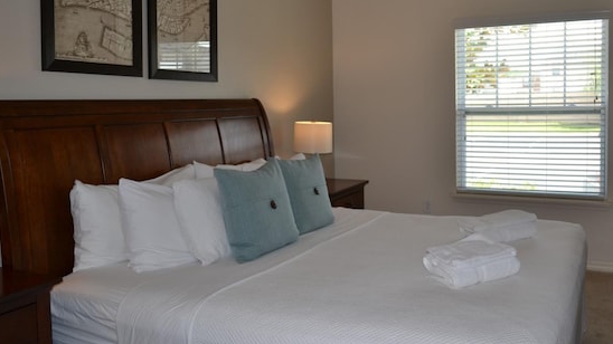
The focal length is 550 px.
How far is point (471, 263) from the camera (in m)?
2.268
